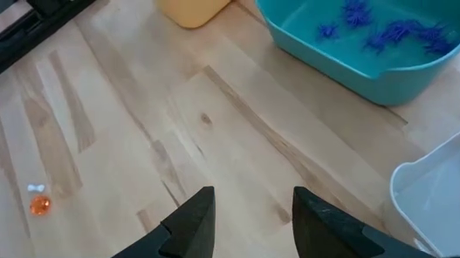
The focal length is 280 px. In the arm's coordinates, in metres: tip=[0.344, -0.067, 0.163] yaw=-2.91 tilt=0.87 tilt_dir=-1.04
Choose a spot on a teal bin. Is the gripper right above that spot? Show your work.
Teal bin: pixel (387, 77)
Where the gripper would land: (305, 254)
Gap right in the image: about 0.085 m
Gap up in the image: about 0.123 m
Image right, in the arm's axes = (cos(yaw), sin(yaw)) = (cos(-2.91), sin(-2.91)) = (-0.973, -0.230)
Image up, in the arm's axes = (-sin(yaw), cos(yaw)) = (0.230, -0.973)
Move = gap right * image right + gap up * image up = 0.085 * (-0.973, -0.230) + 0.123 * (0.230, -0.973) = (-0.054, -0.139) m
Target = tip + move = (0.344, -0.067) + (-0.054, -0.139) = (0.290, -0.206) m
Length of the move = sqrt((-0.054)^2 + (-0.139)^2) = 0.149 m
Lined up (within 0.02 m)? 0.149 >= 0.02, so no
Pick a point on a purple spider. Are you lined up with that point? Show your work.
Purple spider: pixel (326, 30)
Where the gripper would land: (305, 254)
Gap right in the image: about 0.053 m
Gap up in the image: about 0.248 m
Image right, in the arm's axes = (cos(yaw), sin(yaw)) = (cos(-2.91), sin(-2.91)) = (-0.973, -0.230)
Image up, in the arm's axes = (-sin(yaw), cos(yaw)) = (0.230, -0.973)
Move = gap right * image right + gap up * image up = 0.053 * (-0.973, -0.230) + 0.248 * (0.230, -0.973) = (0.005, -0.253) m
Target = tip + move = (0.344, -0.067) + (0.005, -0.253) = (0.349, -0.320) m
Length of the move = sqrt(0.005^2 + (-0.253)^2) = 0.253 m
Lined up (within 0.02 m)? 0.253 >= 0.02, so no
